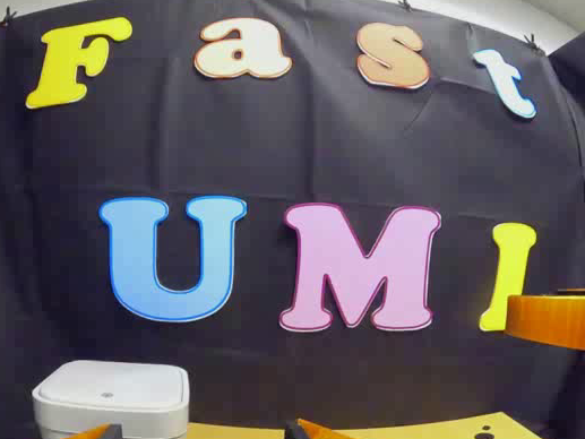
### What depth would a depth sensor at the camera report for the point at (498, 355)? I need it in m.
0.809 m

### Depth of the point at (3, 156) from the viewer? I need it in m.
0.710 m

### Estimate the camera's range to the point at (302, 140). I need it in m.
0.789 m

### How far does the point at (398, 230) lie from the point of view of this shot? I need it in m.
0.792 m

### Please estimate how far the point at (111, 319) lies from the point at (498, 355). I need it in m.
1.023 m

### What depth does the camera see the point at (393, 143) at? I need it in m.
0.805 m

